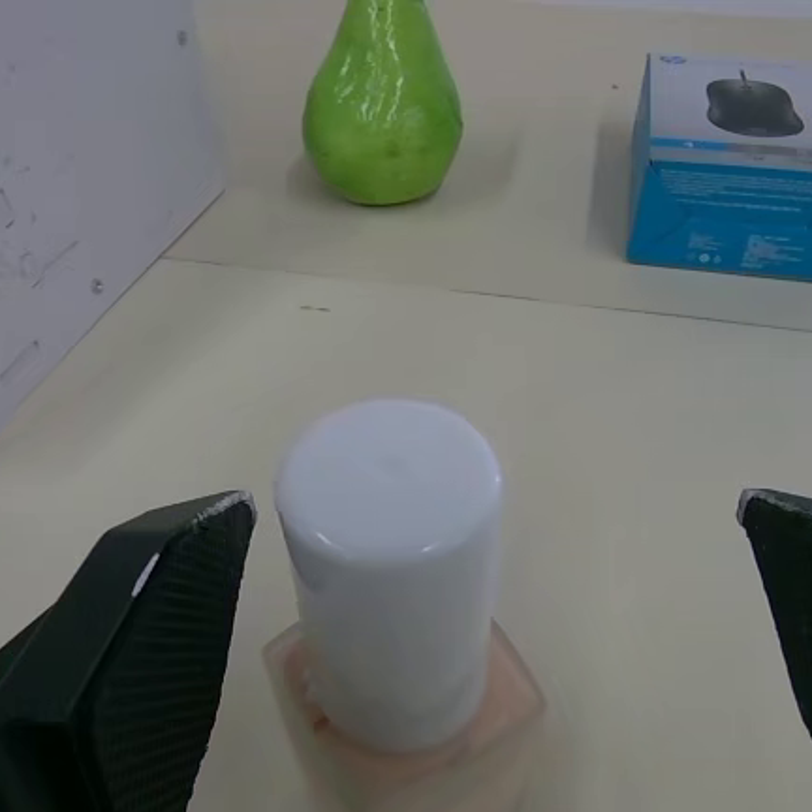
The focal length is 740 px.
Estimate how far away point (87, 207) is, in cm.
25.4
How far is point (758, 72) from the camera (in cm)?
30.9
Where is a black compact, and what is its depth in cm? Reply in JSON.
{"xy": [745, 108], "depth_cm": 28.5}
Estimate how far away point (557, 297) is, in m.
0.277
